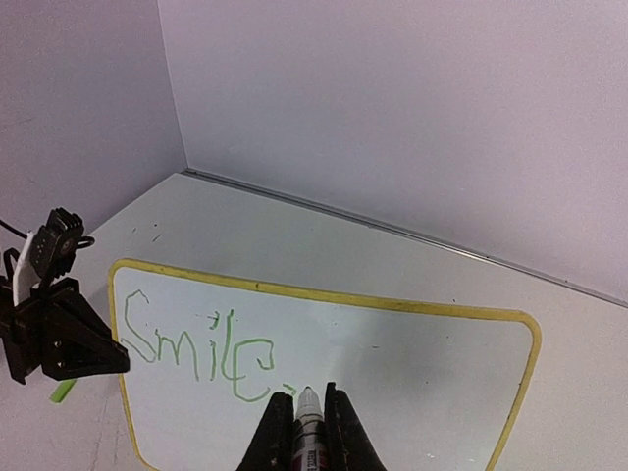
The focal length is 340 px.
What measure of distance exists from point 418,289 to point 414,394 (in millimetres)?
274

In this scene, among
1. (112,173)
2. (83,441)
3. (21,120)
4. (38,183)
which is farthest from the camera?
(112,173)

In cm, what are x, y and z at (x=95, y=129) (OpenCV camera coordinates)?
(-40.1, -20.4, 53.4)

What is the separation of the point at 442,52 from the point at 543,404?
0.461 metres

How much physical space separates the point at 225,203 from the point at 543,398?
2.025 feet

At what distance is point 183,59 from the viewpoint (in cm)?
60.0

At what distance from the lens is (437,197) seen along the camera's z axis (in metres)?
0.518

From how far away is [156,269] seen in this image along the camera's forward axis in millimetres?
220

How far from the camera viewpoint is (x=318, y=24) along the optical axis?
0.437 m

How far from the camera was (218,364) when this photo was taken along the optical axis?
0.217 m

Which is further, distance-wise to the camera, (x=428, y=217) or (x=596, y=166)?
(x=428, y=217)

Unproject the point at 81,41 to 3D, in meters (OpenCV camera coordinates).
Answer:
(-0.399, -0.345, 0.438)

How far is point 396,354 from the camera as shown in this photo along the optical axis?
0.194m

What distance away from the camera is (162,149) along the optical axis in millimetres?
699

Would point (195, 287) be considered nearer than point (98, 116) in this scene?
Yes

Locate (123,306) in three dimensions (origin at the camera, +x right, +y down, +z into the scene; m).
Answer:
(-0.143, 0.054, 0.232)

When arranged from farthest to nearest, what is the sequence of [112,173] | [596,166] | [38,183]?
[112,173] > [38,183] > [596,166]

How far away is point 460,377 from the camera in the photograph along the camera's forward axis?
18.7 cm

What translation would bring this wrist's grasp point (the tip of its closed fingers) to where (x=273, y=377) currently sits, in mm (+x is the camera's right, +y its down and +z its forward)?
(-25, 42, 116)

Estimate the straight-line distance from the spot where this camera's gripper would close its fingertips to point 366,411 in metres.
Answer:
0.130

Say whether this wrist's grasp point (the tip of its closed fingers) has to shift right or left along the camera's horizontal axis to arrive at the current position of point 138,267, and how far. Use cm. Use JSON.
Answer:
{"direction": "left", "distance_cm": 12.4}

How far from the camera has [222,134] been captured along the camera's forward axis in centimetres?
67.3

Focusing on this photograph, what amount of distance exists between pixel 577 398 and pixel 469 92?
0.425 meters

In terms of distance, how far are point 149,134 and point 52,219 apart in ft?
1.635

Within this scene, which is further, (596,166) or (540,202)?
(540,202)

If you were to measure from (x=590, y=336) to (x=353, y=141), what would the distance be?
19.04 inches

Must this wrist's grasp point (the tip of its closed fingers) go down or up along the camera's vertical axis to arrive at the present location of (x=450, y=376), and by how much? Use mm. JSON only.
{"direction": "down", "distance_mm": 37}
